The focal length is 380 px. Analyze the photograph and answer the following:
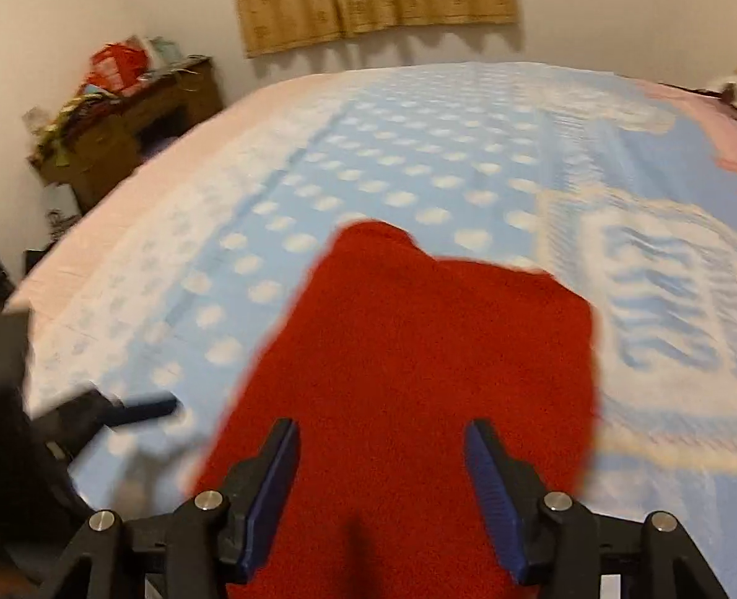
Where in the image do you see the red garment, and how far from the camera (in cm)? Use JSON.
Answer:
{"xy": [413, 396], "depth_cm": 19.7}

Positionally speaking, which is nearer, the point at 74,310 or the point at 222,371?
the point at 222,371

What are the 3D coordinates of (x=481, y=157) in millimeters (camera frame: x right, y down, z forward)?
(145, -188, 459)

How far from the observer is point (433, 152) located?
493mm

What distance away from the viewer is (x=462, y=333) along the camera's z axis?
216 millimetres

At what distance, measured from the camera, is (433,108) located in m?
0.65

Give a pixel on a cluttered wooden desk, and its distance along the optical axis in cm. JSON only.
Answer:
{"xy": [127, 117], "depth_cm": 151.8}

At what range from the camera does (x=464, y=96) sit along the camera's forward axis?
2.274ft

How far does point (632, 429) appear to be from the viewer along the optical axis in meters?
0.18

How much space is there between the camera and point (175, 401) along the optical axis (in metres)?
0.23

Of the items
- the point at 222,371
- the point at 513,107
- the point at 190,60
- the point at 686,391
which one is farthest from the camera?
the point at 190,60

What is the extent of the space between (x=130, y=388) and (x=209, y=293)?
123 mm

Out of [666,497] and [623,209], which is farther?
[623,209]

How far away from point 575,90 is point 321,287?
0.79 m

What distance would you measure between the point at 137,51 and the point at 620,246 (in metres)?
2.65

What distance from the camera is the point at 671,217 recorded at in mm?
311

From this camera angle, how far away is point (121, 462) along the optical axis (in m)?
0.23

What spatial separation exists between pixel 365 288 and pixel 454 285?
0.06 metres

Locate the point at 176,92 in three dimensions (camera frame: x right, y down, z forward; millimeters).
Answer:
(-1113, -1220, 1771)
